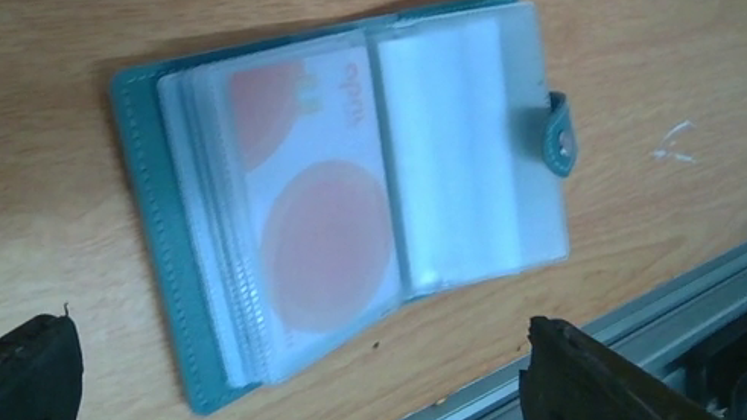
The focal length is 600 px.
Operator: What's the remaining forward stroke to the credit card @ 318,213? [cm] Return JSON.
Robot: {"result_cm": 8.2}
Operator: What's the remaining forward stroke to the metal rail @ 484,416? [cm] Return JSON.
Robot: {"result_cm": 11.8}
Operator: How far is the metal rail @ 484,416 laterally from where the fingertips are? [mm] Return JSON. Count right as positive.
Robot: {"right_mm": 83}
